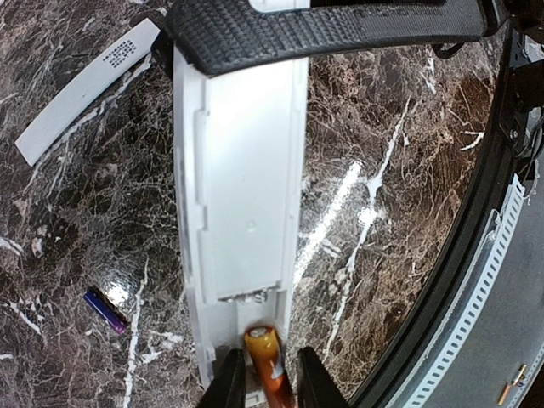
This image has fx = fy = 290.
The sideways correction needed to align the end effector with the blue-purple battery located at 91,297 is 137mm left.
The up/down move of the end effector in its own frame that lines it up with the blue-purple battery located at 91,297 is 55mm down.
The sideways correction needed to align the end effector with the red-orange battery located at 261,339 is 4mm left.
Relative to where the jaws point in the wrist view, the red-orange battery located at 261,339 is 16mm up.
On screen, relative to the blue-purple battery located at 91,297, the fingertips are lower.
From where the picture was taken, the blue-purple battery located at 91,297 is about 190mm away.
